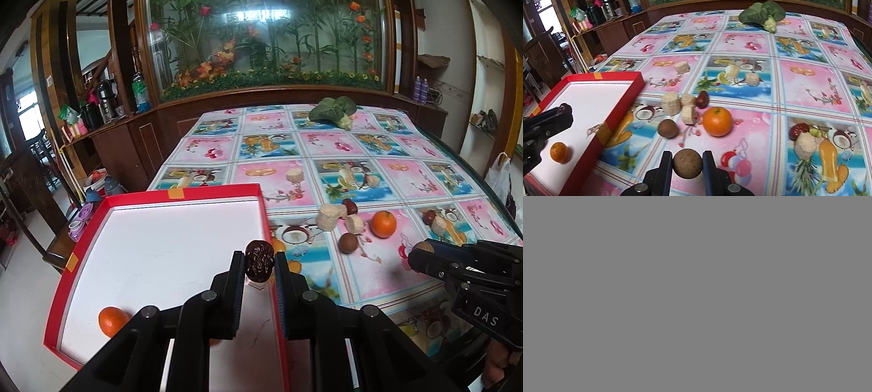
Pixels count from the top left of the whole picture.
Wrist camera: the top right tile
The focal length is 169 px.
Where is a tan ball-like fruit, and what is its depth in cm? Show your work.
Location: (688, 163)
Edges: (687, 148), (687, 179)
Span in the image = 179 - 148 = 31 px
Real span ≈ 2.2 cm
Distance = focal length × real span / span in the image = 169 × 2.2 / 31 = 12.0 cm
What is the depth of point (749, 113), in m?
0.213
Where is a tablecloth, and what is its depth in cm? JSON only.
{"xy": [811, 87], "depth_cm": 21.9}
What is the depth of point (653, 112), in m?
0.254
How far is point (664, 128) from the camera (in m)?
0.200
